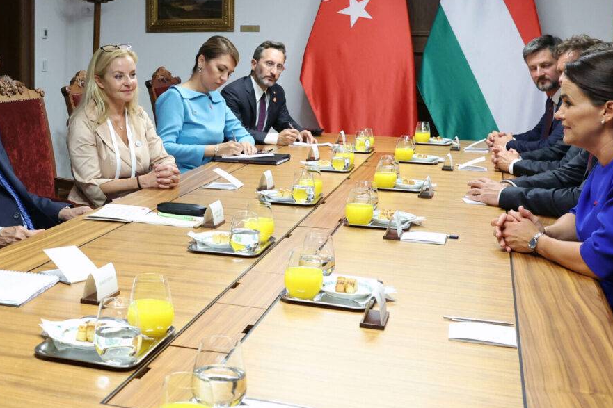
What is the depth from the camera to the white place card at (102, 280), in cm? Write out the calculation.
Edges: (99, 267), (99, 303)
Physical size across the line of sight ≈ 7.6 cm
Apparent size = 303 - 267 = 36 px
Focal length ≈ 720 px
Depth = focal length × physical size / apparent size = 720 × 7.6 / 36 = 152.0 cm
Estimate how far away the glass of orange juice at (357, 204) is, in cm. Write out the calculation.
Edges: (359, 187), (360, 226)
Physical size across the line of sight ≈ 12.0 cm
Apparent size = √((360 - 359)² + (226 - 187)²) = 39 px
Depth = focal length × physical size / apparent size = 720 × 12.0 / 39 = 221.5 cm
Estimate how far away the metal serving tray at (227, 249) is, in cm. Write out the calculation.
Edges: (186, 250), (271, 246)
Physical size across the line of sight ≈ 22.7 cm
Apparent size = √((271 - 186)² + (250 - 246)²) = 85 px
Depth = focal length × physical size / apparent size = 720 × 22.7 / 85 = 192.3 cm
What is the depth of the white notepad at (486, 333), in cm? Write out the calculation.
Edges: (448, 329), (516, 337)
Physical size across the line of sight ≈ 13.5 cm
Apparent size = √((516 - 448)² + (337 - 329)²) = 68 px
Depth = focal length × physical size / apparent size = 720 × 13.5 / 68 = 142.9 cm
